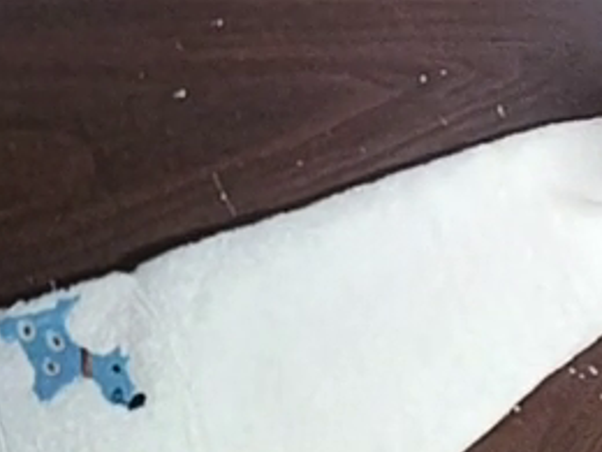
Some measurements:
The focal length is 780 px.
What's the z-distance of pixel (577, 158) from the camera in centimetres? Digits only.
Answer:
47.2
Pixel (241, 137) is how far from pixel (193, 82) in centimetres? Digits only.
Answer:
3.0
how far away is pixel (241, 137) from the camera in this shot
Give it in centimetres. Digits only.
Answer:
31.6
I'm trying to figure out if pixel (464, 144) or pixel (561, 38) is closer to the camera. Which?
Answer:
pixel (464, 144)
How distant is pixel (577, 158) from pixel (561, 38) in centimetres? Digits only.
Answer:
12.4
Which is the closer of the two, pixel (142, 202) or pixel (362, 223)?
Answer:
pixel (142, 202)
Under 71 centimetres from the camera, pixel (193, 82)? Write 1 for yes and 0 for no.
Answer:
1
